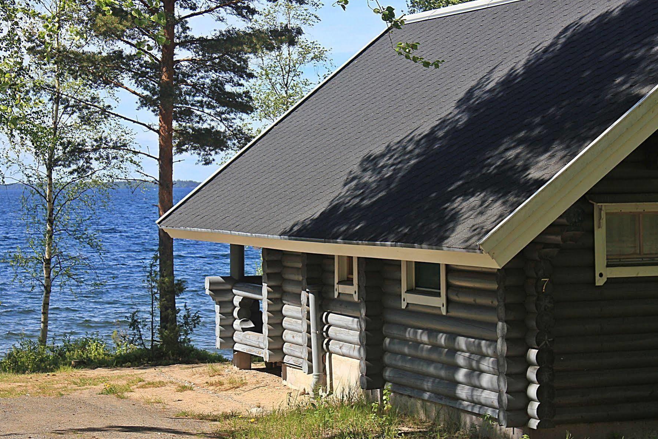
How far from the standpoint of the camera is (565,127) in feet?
30.6

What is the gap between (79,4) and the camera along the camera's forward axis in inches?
822

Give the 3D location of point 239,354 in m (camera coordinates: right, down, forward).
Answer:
(-1.70, 2.55, 16.54)

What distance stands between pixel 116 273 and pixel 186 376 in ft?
125

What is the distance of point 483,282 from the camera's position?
9.79 meters

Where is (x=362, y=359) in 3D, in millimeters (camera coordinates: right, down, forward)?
(456, 1892, 11763)

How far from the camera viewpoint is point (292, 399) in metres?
13.5

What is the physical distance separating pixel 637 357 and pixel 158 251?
14.1 meters

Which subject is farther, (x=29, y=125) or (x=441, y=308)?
(x=29, y=125)

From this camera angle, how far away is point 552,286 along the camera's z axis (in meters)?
9.29

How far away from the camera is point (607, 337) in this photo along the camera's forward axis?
31.9ft

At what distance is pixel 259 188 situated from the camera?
1461 cm

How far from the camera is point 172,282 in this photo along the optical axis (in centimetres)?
2094

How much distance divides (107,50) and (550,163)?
15.7m

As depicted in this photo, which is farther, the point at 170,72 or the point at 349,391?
the point at 170,72

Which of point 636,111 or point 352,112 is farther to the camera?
point 352,112

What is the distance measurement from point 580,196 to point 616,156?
0.52 meters

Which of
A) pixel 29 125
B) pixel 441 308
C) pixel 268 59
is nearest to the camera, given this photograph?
pixel 441 308

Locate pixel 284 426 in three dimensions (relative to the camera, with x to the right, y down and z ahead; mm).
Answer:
(-559, 2574, 10873)

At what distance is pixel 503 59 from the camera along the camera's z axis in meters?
12.5

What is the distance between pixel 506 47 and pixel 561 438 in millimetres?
5970

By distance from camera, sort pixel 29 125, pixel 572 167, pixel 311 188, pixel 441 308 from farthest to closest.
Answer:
pixel 29 125, pixel 311 188, pixel 441 308, pixel 572 167

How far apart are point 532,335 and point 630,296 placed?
4.46 feet
